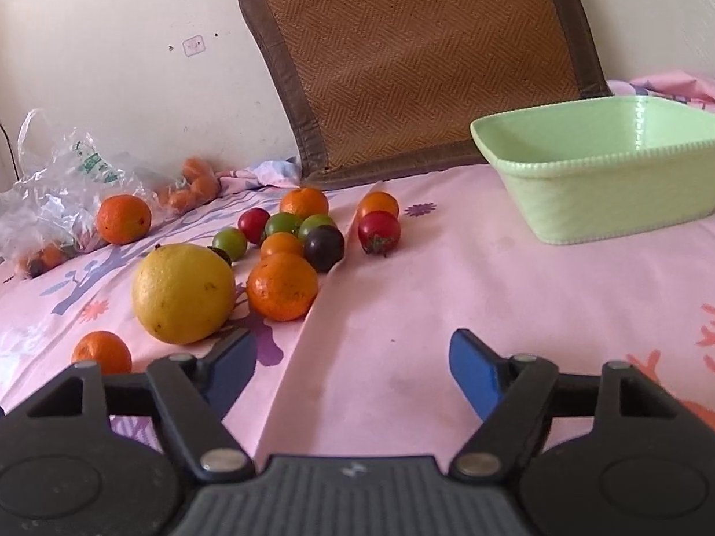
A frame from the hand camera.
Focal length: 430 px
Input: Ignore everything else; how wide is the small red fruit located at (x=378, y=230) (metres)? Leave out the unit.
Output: 0.028
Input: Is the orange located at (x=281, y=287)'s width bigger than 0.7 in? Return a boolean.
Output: True
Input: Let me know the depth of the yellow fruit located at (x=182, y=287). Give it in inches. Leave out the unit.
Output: 8.9
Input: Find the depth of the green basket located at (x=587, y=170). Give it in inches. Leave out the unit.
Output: 7.5
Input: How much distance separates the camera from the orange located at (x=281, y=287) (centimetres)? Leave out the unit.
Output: 22.9
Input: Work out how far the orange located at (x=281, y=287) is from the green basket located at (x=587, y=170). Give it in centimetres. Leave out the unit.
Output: 17.0
